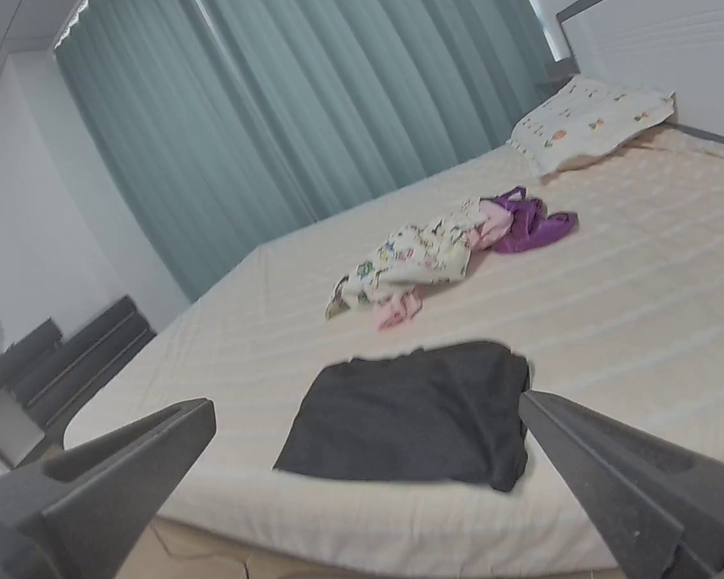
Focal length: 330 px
Q1. Pixel (124,32) and pixel (354,389): which of them is farther from the lens?
A1. pixel (124,32)

Q2. Pixel (243,68) and pixel (97,214): which of them is farther from the lens?
A2. pixel (97,214)

Q3. Pixel (148,25) and pixel (139,223): which of them is farther from the lens?
A3. pixel (139,223)

